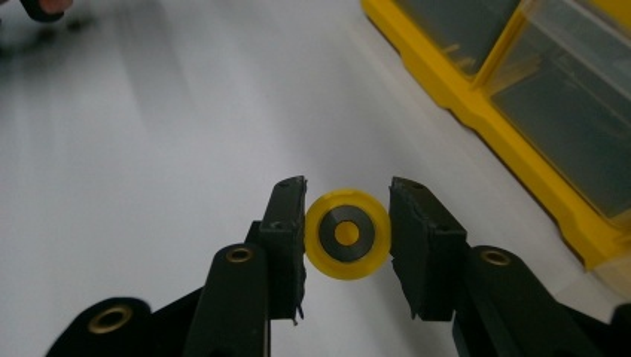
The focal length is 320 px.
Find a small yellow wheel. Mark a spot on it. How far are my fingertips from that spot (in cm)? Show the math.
Where the fingertips would meet: pixel (340, 197), depth: about 11.2 cm
Small yellow wheel: pixel (347, 219), depth: about 8.7 cm
Ahead = object depth - fingertip depth = 8.7 - 11.2 = -2.5 cm
Right of the fingertips: about 0.0 cm
Down from the fingertips: about 0.4 cm
Total distance = sqrt(ahead^2 + right^2 + down^2) = sqrt((-2.5)^2 + 0.0^2 + 0.4^2) = 2.5 cm
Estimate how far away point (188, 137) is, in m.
0.241
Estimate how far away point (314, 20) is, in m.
0.294
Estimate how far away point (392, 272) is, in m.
0.194
